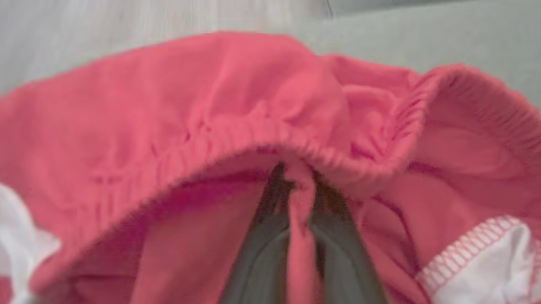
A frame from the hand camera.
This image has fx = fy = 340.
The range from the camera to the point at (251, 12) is 35.1 inches.
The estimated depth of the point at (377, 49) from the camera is 9.3 inches.
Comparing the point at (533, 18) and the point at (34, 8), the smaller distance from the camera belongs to the point at (533, 18).
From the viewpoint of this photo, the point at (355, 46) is 9.7 inches away.
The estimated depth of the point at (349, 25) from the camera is 10.4 inches.
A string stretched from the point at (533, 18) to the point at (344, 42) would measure 5.7 inches.
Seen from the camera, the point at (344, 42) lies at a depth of 9.9 inches.
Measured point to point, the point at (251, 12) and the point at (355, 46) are 28.2 inches apart.
